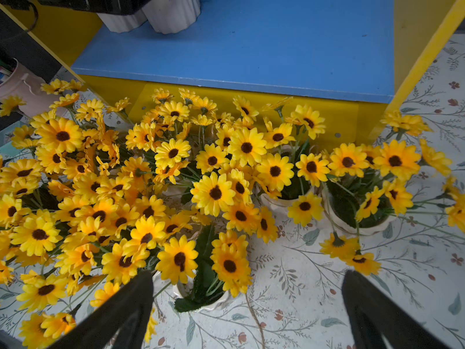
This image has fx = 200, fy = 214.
Q: Which side should I shove the blue board at (304, 47) from, right or left, so it slides out of the frame across the more distant side edge?
A: Right.
Q: Is the claim 'the sunflower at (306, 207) is not on the right side of the photo' correct?
A: No.
